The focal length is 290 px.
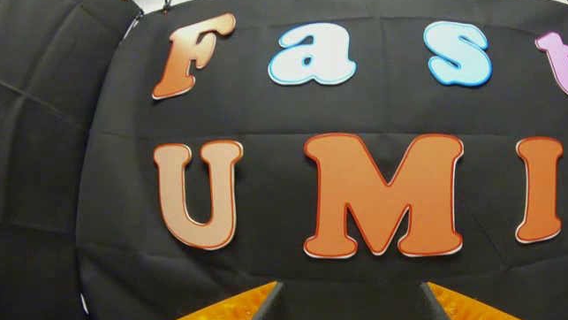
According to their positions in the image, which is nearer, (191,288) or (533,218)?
(533,218)

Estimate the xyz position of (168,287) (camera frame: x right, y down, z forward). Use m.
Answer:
(-0.368, 0.418, 0.714)

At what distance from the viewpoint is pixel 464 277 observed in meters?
0.508

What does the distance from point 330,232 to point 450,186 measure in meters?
0.289

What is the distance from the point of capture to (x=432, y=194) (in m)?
0.541

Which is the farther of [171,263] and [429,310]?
[171,263]

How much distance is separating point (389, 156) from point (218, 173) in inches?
16.08

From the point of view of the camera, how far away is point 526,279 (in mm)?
458

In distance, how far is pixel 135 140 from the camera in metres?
0.812

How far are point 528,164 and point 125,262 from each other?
1.200 meters

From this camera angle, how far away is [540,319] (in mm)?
424

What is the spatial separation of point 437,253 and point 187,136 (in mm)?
715

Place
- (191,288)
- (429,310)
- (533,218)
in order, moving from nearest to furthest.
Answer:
(429,310) → (533,218) → (191,288)

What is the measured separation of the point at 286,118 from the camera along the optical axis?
681mm

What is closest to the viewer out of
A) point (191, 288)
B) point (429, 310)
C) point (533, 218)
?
point (429, 310)

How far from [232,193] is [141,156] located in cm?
35.9

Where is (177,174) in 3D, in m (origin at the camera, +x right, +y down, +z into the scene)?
(-0.293, 0.044, 0.728)

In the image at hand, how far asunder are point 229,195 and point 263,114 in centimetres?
24.0

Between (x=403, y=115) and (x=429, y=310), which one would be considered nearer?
(x=429, y=310)

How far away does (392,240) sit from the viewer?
1.828ft

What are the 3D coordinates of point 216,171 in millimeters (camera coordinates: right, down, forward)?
(-168, 33, 688)

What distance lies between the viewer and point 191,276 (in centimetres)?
69.0

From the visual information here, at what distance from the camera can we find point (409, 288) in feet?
1.765
